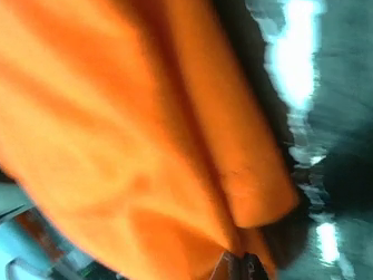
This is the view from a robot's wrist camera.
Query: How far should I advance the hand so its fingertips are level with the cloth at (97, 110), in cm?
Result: 2.1
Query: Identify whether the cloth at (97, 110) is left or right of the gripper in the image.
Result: left
